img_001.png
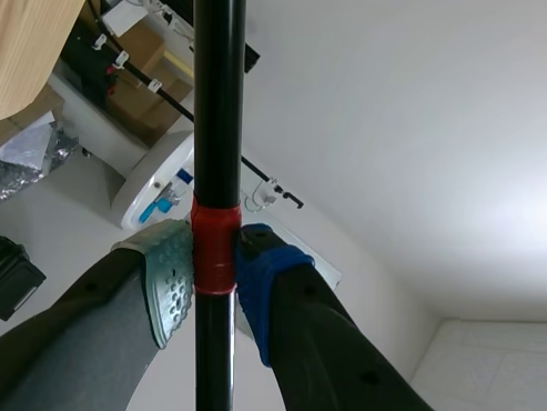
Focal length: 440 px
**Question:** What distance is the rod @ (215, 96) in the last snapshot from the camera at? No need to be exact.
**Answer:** 0.1 meters

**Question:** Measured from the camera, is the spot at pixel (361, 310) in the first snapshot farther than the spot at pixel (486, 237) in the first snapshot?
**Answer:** yes

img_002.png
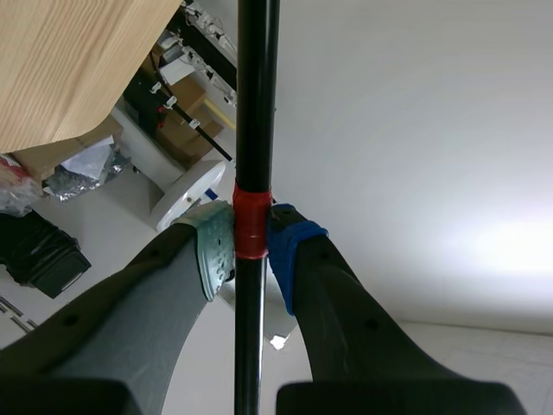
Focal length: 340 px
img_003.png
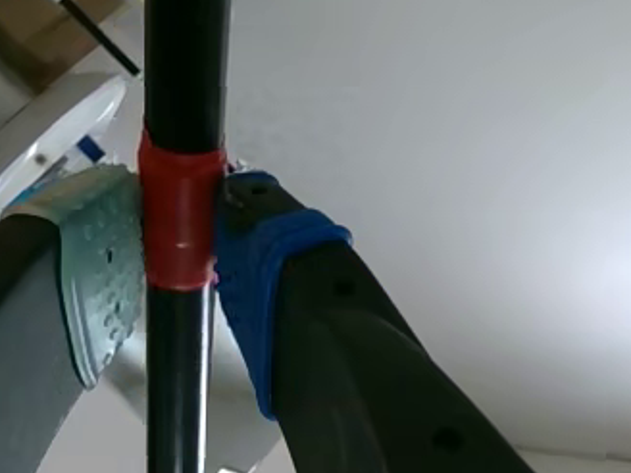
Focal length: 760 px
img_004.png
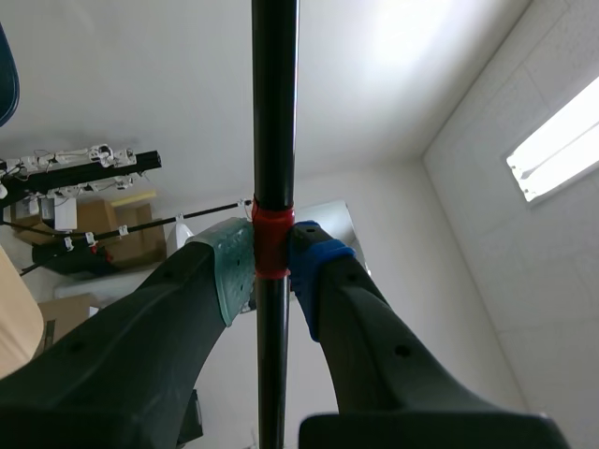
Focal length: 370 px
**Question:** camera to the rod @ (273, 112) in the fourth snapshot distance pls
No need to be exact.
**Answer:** 0.1 meters

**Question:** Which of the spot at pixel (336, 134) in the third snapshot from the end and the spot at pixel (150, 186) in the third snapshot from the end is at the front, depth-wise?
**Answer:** the spot at pixel (336, 134) in the third snapshot from the end

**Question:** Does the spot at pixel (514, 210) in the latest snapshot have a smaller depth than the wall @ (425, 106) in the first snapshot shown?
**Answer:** no

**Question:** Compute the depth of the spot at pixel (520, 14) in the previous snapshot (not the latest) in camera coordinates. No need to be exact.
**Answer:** 1.4 meters

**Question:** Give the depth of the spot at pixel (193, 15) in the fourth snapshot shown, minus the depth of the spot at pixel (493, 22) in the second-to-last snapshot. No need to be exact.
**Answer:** -0.2 meters

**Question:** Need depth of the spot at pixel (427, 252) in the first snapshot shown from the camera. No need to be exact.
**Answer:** 2.2 meters

